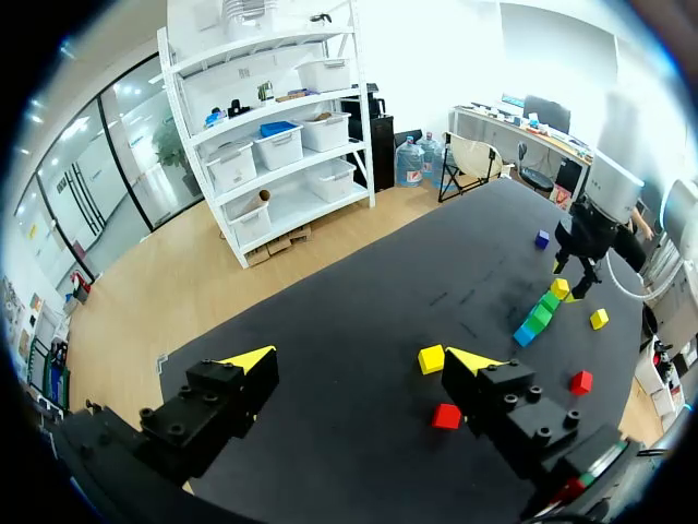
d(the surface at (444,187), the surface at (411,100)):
1.05 m
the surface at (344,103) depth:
1.52 m
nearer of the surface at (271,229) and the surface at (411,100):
the surface at (271,229)
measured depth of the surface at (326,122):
1.22 m
